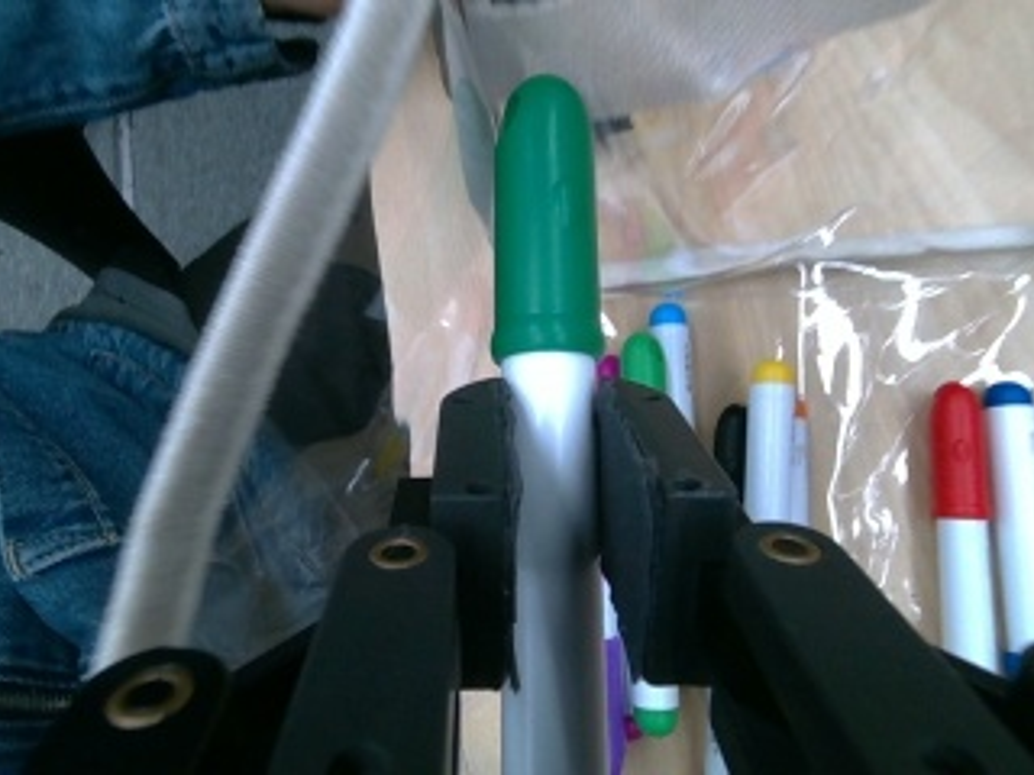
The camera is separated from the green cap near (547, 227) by 11.1 cm.
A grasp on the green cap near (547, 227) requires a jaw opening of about 1.6 cm.
